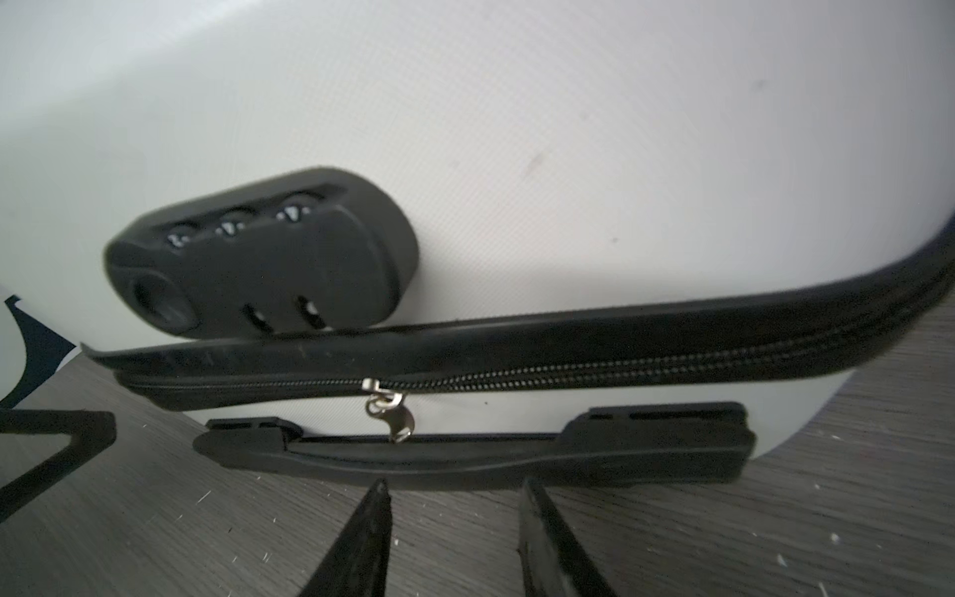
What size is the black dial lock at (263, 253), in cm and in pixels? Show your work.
Actual span ~ 7.9 cm
Edges: (105, 265), (417, 242)
Apparent span = sqrt((417 - 105)**2 + (265 - 242)**2) = 313 px
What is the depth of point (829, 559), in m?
0.123
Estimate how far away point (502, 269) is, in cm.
8.1
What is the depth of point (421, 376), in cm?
10.2
